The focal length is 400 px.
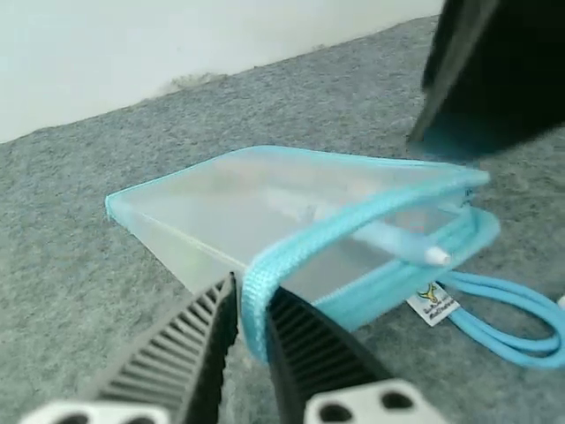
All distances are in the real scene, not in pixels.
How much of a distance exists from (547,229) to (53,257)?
320mm

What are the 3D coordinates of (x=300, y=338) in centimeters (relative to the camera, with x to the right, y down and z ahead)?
(0.5, 3.1, 9.7)

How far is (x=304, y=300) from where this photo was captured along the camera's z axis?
11.1 centimetres

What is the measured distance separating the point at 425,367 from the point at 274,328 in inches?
4.98

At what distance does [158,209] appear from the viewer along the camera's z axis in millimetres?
272

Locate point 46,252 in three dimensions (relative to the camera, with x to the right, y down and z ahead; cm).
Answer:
(-16.5, 2.8, 28.1)

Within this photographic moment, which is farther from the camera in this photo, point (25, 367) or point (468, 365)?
point (25, 367)

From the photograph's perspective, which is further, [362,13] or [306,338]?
[362,13]

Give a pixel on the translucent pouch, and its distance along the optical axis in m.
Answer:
(257, 203), 0.263 m

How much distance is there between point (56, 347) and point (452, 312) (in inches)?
8.62

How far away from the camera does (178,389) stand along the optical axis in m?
0.08

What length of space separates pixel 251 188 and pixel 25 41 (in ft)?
0.83

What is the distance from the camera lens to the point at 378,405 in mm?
71

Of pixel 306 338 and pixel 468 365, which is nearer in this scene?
pixel 306 338

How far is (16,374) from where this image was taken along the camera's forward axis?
218 millimetres

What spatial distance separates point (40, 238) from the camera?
0.29 metres

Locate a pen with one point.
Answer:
(388, 237)

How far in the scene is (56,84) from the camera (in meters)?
0.38

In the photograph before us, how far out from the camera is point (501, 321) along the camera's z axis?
206 millimetres
